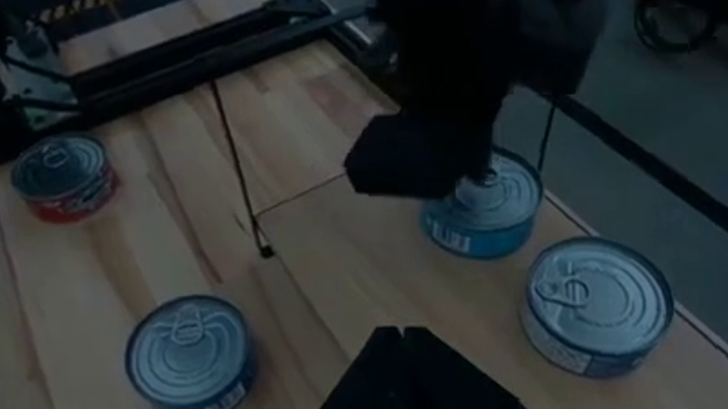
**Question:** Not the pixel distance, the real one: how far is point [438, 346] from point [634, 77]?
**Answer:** ~83.9in

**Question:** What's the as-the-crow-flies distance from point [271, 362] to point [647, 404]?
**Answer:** ~9.6in

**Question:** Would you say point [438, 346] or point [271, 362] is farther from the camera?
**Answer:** Point [271, 362]

